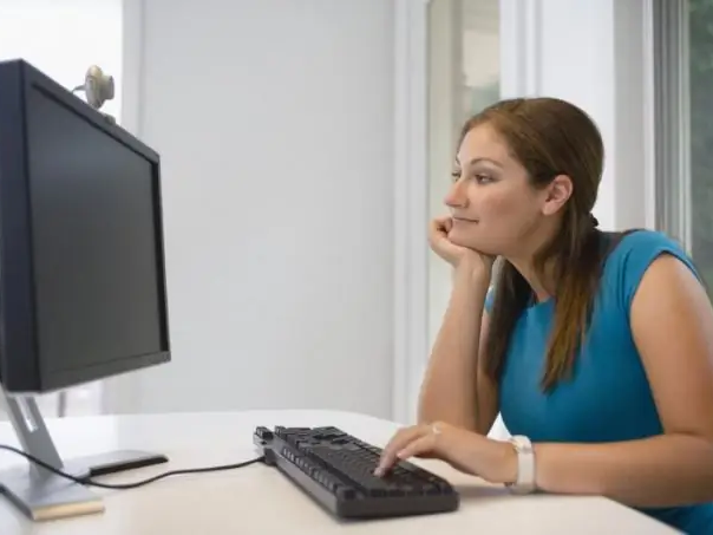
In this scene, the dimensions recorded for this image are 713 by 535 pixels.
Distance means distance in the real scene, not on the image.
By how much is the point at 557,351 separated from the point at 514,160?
270 millimetres

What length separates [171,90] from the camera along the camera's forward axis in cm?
303

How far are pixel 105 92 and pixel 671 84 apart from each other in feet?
4.09

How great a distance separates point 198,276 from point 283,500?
2236 millimetres

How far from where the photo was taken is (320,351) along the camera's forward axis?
3.12 meters

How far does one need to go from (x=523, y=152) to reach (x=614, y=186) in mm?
706

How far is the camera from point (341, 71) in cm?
318

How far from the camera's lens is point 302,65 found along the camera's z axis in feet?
10.3

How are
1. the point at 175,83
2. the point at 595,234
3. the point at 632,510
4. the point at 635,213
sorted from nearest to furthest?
the point at 632,510 < the point at 595,234 < the point at 635,213 < the point at 175,83

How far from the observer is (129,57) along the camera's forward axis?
117 inches

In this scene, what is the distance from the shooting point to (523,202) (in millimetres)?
1169

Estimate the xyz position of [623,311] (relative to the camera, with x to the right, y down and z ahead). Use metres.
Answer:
(0.35, 0.06, 1.11)

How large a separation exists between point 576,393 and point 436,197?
6.29ft

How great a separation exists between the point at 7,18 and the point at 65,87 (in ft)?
10.4

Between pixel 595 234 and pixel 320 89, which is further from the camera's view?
pixel 320 89

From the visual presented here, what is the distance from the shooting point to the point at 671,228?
1.83 meters

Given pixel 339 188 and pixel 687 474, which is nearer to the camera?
pixel 687 474

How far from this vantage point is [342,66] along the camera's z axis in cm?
318

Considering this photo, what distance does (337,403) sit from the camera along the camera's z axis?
10.2 ft

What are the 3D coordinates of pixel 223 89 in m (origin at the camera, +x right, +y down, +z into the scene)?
(-0.48, -0.65, 3.07)

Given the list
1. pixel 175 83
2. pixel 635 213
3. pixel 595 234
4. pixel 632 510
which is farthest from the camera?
pixel 175 83

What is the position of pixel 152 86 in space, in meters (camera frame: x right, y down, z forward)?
(-0.72, -0.64, 3.02)
